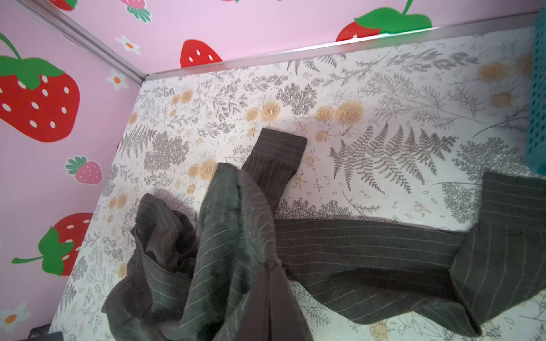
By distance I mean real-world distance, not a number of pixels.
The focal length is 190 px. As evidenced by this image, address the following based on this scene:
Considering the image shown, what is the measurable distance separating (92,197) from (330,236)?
702 millimetres

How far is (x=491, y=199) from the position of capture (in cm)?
21.7

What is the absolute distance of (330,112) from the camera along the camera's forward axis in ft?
1.081

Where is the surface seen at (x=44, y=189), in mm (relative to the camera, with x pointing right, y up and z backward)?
(-588, -57, -497)

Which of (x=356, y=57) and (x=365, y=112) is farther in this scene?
(x=356, y=57)

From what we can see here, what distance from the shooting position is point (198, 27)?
0.424 meters

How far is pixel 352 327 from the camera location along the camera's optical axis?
239 mm

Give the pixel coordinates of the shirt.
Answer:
(230, 236)

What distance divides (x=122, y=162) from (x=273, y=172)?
480 mm

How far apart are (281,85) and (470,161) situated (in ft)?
1.013

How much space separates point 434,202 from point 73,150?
0.820 metres

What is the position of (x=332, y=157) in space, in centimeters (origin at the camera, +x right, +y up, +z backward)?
(9.9, 1.3, -30.7)

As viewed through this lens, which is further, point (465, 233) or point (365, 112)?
point (365, 112)

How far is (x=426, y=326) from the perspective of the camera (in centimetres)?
21.3

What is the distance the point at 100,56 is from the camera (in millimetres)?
558

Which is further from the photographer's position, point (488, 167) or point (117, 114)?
point (117, 114)

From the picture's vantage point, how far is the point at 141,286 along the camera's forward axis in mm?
330

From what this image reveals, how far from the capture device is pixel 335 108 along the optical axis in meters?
0.327
